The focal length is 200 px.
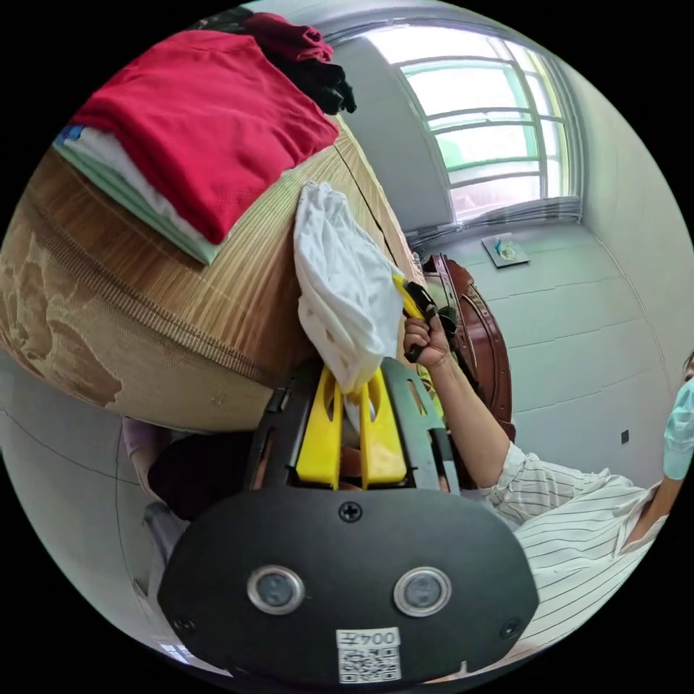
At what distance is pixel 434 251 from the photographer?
2945 mm

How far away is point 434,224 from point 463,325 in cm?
182.4

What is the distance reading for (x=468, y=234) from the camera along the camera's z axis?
265.2 centimetres

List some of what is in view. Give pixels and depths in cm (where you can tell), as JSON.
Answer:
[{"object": "white t-shirt", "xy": [343, 289]}, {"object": "folded red garment", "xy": [202, 123]}, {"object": "bamboo mat", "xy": [217, 289], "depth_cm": 16.0}]

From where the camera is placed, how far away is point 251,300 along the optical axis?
197mm

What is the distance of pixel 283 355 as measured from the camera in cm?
22.5

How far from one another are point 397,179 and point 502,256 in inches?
72.42

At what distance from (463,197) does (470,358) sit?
2515 mm

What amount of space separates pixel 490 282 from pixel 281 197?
3.014 meters

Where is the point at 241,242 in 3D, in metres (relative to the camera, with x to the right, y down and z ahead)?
(-0.121, -0.124, 0.191)

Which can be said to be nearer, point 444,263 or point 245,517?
point 245,517

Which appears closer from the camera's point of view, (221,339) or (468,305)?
(221,339)

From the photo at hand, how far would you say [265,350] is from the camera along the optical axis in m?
0.203

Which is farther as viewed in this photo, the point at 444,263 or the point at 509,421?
the point at 444,263

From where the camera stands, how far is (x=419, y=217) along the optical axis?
2.581m

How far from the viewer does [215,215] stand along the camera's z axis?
0.357 ft

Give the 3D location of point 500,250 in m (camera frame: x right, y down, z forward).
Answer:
(2.284, -1.537, 2.332)

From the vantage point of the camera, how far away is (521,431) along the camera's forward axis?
1.537 m
